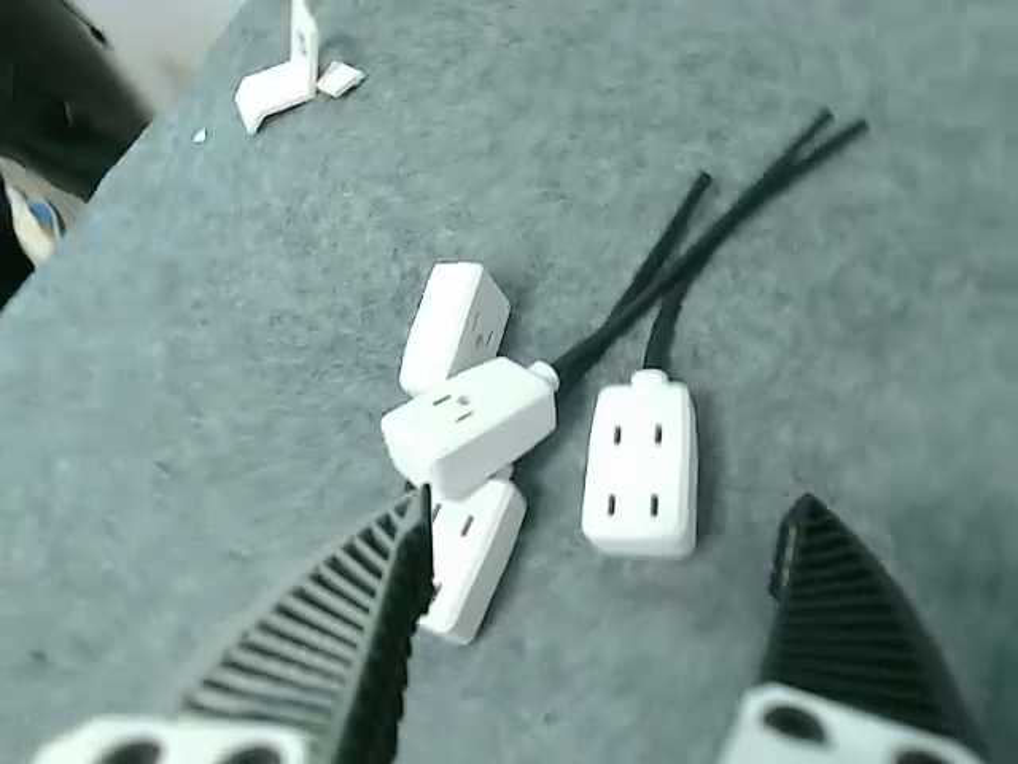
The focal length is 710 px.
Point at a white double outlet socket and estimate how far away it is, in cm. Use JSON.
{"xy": [640, 467], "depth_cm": 18.4}
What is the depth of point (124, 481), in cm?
25.6
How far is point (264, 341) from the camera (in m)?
0.26
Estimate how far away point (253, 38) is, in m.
0.34
